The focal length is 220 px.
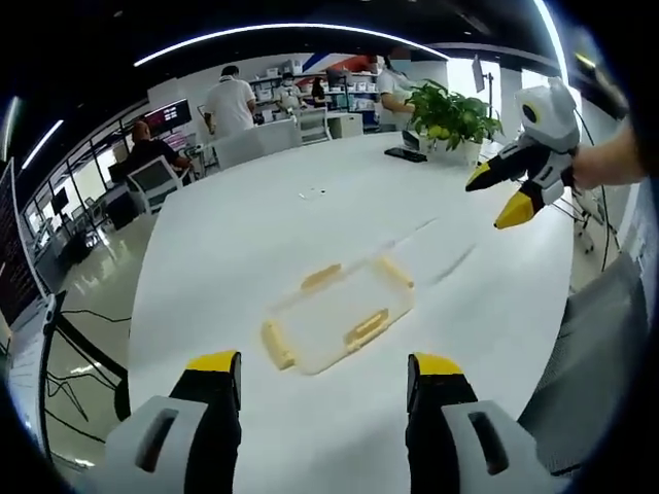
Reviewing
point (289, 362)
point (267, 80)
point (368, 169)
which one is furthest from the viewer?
point (267, 80)

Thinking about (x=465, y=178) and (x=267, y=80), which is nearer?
(x=465, y=178)

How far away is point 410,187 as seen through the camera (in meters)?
0.522

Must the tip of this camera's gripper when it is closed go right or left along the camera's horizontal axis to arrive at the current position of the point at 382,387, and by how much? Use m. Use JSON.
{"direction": "right", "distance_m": 0.061}

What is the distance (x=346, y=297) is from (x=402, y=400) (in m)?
0.150

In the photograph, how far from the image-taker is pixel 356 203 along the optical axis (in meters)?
0.475

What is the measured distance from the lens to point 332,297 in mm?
285

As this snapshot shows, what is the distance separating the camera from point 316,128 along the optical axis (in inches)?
107.69

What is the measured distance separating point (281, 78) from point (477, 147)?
219.87 inches

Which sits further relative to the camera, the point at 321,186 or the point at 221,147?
the point at 221,147

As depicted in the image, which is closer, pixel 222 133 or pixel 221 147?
pixel 221 147

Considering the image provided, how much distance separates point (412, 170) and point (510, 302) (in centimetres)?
52.8

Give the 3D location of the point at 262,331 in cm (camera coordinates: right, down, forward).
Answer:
(-8.0, 9.6, 25.4)

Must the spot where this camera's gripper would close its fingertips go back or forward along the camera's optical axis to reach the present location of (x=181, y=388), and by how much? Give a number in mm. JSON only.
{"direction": "back", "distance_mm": 61}

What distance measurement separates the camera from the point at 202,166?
2801mm

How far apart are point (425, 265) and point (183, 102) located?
3.375 m

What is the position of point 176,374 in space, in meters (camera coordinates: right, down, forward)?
(-0.196, 0.156, 0.204)

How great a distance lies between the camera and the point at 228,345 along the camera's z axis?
9.46 inches

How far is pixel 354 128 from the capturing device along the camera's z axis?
2.970 meters

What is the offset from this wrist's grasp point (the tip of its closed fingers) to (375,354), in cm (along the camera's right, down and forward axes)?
(5.7, 5.8, 9.4)

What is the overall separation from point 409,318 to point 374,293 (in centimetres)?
5.8

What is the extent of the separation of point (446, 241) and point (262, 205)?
1.399 feet

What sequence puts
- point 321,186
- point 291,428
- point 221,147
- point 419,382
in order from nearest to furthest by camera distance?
point 419,382, point 291,428, point 321,186, point 221,147

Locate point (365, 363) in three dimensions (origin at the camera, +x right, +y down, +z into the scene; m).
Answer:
(0.042, 0.116, 0.211)

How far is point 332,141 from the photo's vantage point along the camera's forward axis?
1034 millimetres

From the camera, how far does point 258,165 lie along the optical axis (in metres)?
0.839

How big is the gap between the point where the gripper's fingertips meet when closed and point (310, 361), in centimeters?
11.6
